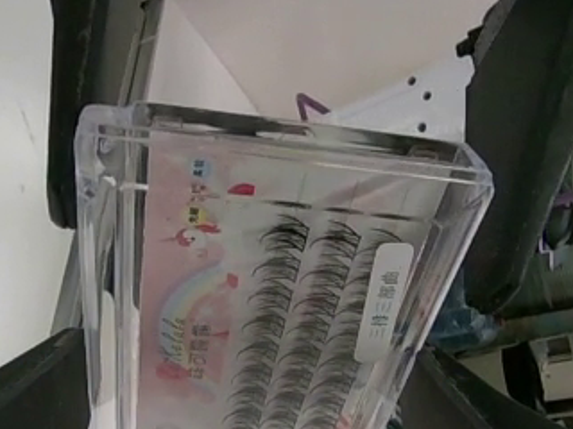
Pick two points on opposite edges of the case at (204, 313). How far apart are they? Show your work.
Actual size ≈ 6.1 cm
Opposite edges: (82, 304), (427, 331)
Apparent size = sqrt((427 - 82)^2 + (331 - 304)^2) = 346 px
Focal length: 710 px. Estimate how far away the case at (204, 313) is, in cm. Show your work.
Depth = focal length * actual size / apparent size = 710 * 6.1 / 346 = 12.5 cm
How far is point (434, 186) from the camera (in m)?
0.108
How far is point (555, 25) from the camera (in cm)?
11.8
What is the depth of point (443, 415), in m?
0.109
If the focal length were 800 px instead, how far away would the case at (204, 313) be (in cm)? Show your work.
Depth = focal length * actual size / apparent size = 800 * 6.1 / 346 = 14.1 cm
